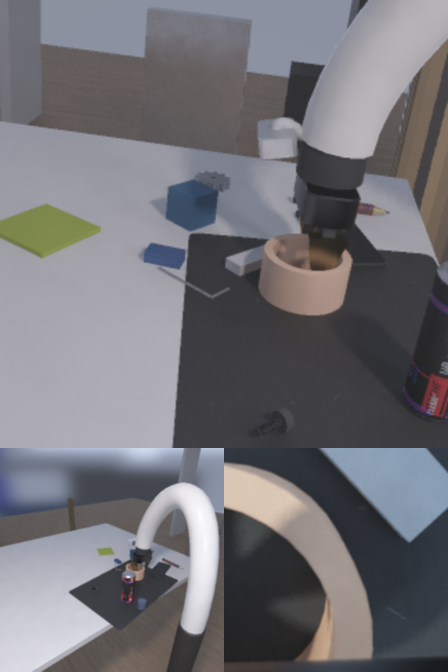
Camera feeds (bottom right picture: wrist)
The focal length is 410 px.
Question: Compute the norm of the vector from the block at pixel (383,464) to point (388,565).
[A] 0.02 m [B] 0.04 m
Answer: [B]

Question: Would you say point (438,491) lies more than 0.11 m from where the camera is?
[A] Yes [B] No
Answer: [A]

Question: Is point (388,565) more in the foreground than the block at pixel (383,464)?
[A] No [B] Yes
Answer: [A]

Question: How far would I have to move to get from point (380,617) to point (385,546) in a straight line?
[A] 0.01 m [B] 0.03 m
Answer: [B]

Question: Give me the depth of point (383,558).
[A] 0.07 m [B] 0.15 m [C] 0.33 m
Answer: [B]

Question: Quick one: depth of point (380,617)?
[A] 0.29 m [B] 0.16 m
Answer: [B]

